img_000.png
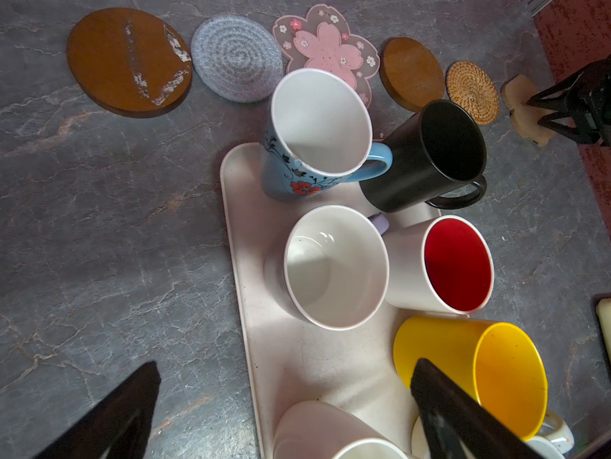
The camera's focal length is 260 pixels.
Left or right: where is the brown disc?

left

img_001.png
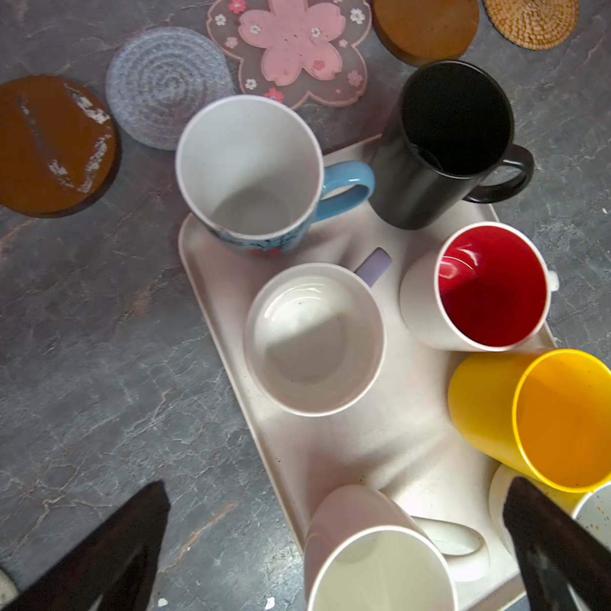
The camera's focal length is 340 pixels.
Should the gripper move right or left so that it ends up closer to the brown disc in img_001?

left

